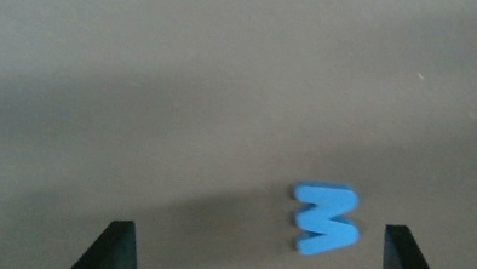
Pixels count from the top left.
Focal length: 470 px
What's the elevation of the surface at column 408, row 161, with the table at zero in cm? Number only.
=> 0.0
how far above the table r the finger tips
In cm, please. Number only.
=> 7.9
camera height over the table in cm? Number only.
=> 23.3
